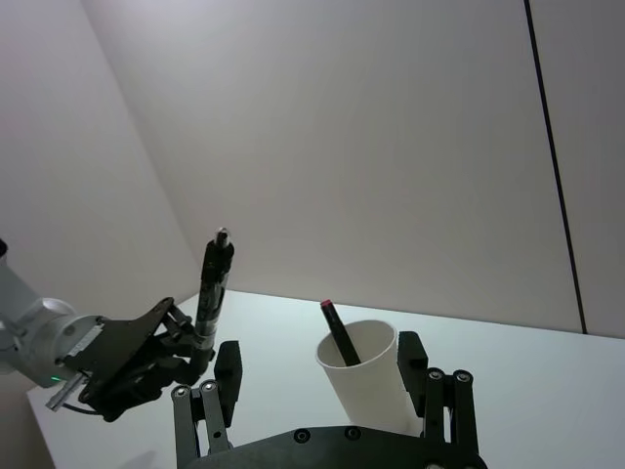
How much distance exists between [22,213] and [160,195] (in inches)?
12.44

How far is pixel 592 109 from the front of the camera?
0.420 meters

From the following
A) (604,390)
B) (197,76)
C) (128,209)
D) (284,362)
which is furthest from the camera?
(128,209)

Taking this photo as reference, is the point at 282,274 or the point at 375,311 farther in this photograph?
the point at 282,274

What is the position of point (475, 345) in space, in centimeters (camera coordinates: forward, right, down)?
(57.1, 24.0, 16.6)

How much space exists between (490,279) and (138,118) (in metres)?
0.978

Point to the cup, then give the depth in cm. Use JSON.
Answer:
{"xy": [366, 386], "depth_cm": 40.9}

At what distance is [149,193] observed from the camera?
3.316 feet

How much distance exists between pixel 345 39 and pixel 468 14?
18.4 centimetres

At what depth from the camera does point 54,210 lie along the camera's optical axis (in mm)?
835

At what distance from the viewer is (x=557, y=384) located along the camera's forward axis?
18.90 inches

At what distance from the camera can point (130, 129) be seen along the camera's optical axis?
0.967m

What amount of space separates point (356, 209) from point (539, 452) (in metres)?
0.425

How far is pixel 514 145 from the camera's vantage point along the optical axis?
0.483m

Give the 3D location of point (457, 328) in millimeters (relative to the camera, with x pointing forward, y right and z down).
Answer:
(610, 228, 151)

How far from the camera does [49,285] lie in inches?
32.60

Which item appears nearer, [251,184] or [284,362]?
[284,362]

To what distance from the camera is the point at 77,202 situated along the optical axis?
0.873 m
